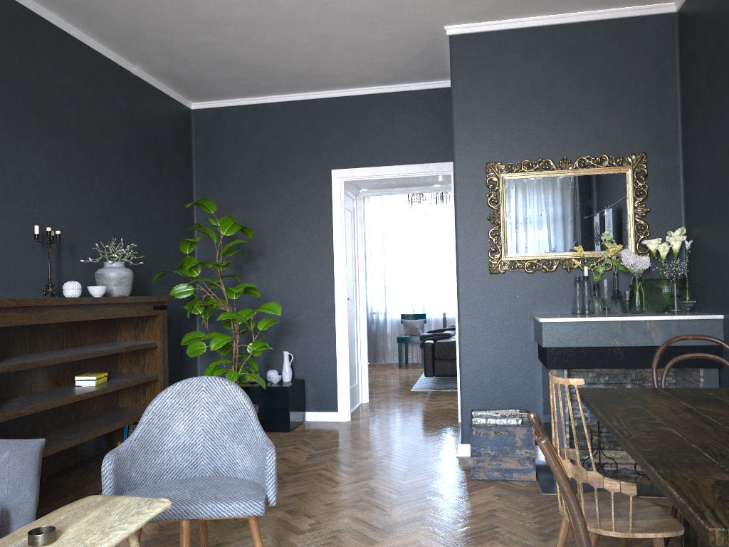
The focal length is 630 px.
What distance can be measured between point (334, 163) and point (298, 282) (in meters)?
1.14

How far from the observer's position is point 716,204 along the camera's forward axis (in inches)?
141

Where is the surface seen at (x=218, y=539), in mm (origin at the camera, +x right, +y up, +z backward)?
(-691, -1214, -2995)

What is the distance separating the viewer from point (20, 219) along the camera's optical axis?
12.3 feet

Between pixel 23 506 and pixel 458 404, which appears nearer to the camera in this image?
pixel 23 506

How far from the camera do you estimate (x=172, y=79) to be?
5.33 meters

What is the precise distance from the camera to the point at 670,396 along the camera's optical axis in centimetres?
240

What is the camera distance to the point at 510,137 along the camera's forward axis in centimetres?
437

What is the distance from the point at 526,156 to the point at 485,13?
989mm

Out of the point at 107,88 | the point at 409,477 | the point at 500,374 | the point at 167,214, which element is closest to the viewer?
the point at 409,477

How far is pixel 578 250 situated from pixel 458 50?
1.63 meters

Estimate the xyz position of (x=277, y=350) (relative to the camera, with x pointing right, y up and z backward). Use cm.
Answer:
(-81, -62, -585)

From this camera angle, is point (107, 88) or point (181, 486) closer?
point (181, 486)

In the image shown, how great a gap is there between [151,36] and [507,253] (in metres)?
2.93

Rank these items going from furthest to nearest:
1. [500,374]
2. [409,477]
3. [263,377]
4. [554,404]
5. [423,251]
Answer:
[423,251] > [263,377] > [500,374] > [409,477] > [554,404]

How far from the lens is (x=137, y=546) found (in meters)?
1.78

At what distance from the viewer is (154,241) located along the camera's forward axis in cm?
526

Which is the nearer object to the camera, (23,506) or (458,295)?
(23,506)

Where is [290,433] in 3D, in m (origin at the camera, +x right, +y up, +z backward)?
(-0.62, -1.25, -5.25)

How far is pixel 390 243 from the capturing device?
33.5 ft

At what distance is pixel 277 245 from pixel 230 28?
6.77 ft

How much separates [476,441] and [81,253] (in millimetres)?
2895

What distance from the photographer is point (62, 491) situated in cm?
353
